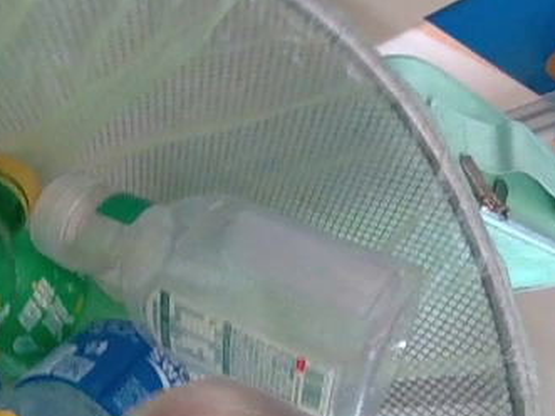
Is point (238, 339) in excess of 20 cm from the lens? yes
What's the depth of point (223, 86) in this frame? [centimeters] 24.2 cm
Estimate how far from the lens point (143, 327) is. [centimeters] 27.4 cm
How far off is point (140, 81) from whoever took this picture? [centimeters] 23.2 cm
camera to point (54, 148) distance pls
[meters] 0.269 m
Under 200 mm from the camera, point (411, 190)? no
